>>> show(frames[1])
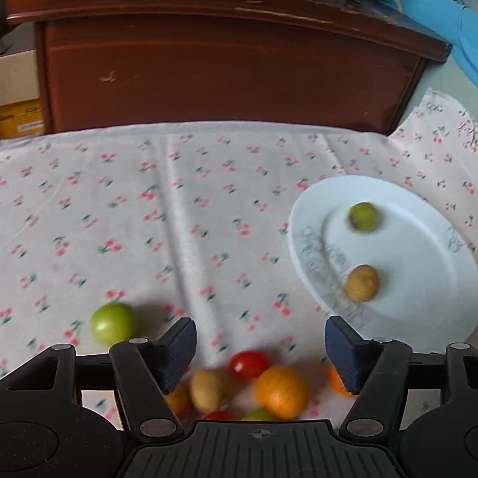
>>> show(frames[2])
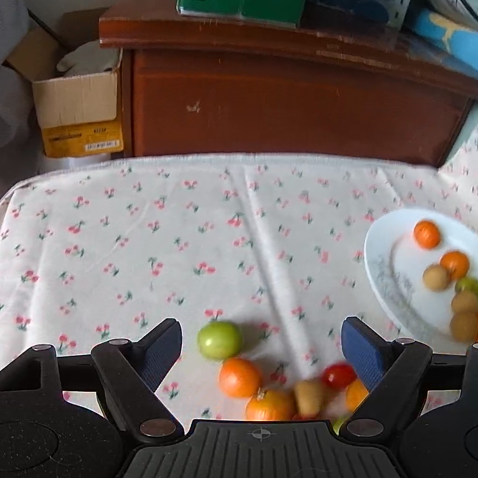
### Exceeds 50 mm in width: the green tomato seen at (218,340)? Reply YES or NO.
NO.

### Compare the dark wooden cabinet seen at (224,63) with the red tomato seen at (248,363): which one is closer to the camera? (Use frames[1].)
The red tomato.

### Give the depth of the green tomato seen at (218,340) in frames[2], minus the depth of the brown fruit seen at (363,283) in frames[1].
-39 mm.

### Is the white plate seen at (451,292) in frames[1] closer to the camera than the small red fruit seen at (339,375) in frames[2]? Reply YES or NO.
NO.

